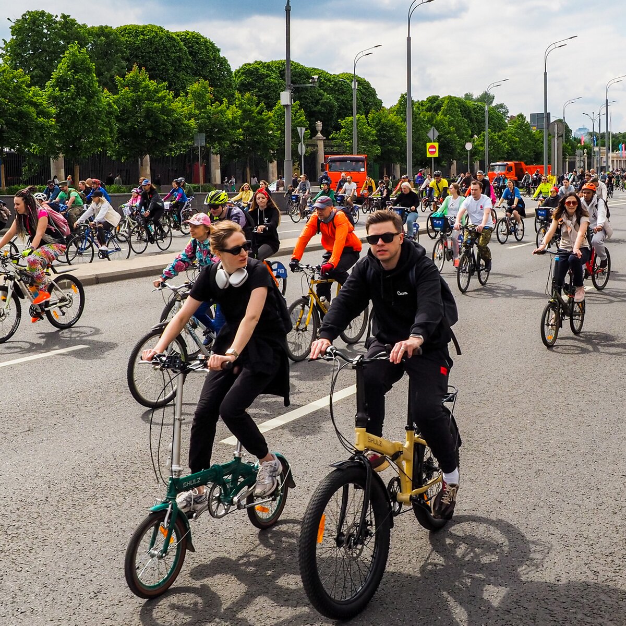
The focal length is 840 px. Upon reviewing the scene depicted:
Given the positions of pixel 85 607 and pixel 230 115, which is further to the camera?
pixel 230 115

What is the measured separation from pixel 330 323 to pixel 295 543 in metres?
1.13

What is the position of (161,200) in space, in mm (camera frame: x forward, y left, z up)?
(20406, 3696, 2742)

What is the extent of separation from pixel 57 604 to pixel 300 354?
16.6ft

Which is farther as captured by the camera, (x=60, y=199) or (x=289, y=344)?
(x=60, y=199)

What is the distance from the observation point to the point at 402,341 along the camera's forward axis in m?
3.69

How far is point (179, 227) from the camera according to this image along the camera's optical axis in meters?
25.2

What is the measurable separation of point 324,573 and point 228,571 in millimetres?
693

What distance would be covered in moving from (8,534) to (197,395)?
2.86 m

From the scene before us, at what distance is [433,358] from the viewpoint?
13.1 ft

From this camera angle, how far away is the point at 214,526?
443 cm

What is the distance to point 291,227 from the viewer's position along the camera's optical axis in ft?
91.1

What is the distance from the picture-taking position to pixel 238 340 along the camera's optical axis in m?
4.00

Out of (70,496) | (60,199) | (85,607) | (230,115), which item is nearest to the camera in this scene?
(85,607)

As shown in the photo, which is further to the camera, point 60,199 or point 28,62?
point 28,62

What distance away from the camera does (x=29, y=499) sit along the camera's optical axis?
4.79 meters

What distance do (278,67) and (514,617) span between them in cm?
7476

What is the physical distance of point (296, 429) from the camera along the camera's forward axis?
19.7 ft

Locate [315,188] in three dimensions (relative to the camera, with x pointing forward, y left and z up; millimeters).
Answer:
(45812, -129, 6842)

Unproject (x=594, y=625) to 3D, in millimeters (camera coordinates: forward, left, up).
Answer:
(3393, -1143, -1266)

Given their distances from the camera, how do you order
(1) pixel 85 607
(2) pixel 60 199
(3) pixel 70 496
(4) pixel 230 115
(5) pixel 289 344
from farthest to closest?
(4) pixel 230 115 > (2) pixel 60 199 > (5) pixel 289 344 > (3) pixel 70 496 > (1) pixel 85 607

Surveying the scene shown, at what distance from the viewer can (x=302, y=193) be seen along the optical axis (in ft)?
108

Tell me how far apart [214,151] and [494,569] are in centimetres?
5011
